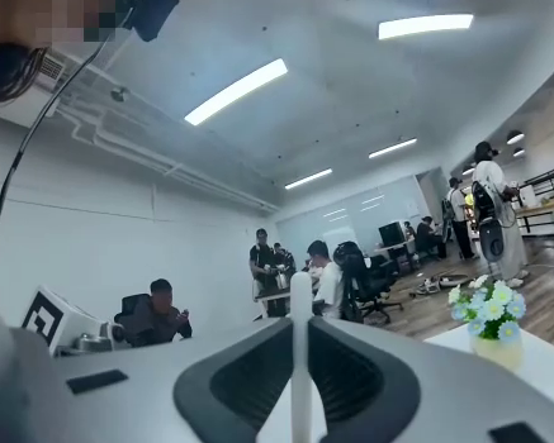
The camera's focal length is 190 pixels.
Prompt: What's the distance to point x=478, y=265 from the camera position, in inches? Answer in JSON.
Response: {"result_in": 82.5}

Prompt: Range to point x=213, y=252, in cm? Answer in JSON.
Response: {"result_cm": 354.5}

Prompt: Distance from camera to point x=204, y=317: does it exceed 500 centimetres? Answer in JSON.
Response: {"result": false}

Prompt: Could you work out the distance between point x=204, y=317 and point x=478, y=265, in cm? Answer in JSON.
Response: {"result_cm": 456.5}

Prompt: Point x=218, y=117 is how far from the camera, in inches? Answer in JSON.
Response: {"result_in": 121.0}

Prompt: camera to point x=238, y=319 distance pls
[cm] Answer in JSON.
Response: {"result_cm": 343.5}

